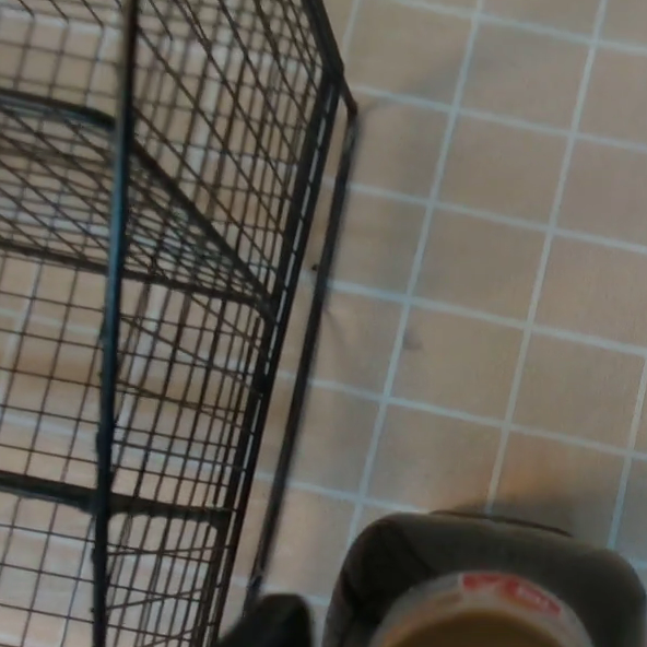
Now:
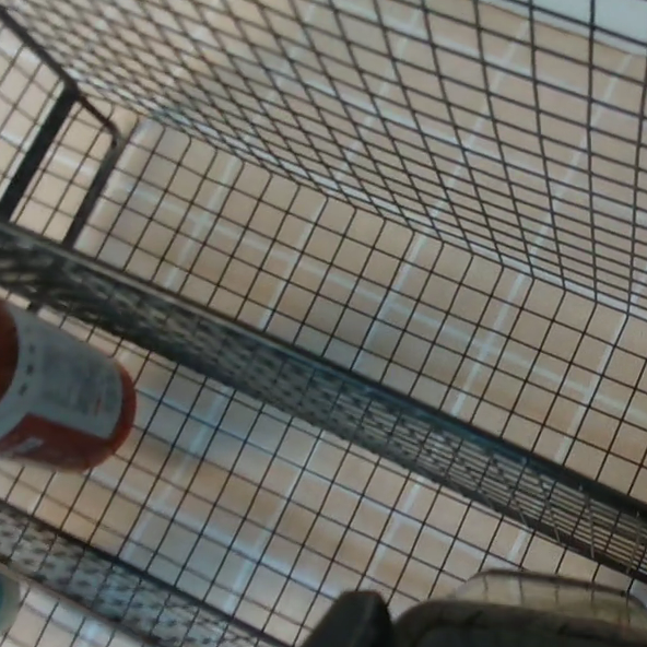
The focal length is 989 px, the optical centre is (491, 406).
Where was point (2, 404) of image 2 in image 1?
out of view
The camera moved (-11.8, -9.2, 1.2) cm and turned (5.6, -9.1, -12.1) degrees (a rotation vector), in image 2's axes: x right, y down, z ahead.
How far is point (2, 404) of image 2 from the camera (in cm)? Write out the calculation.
Same point in image 1: out of view, so can't triangulate
Depth by eye ≈ 31.6 cm
